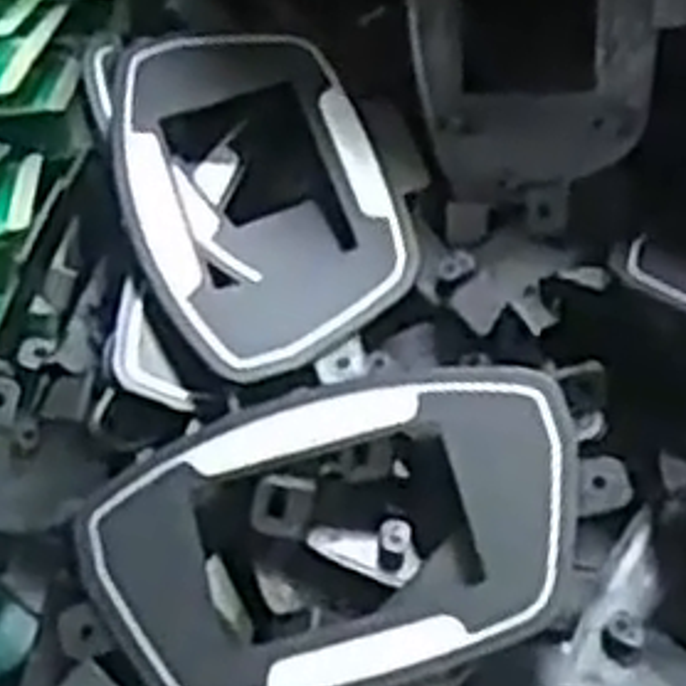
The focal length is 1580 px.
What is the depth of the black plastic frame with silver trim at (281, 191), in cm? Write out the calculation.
Edges: (149, 42), (312, 366)
Real span ≈ 8.5 cm
Apparent span = √((312 - 149)² + (366 - 42)²) = 363 px
Distance from the camera = focal length × real span / apparent span = 1580 × 8.5 / 363 = 37.0 cm
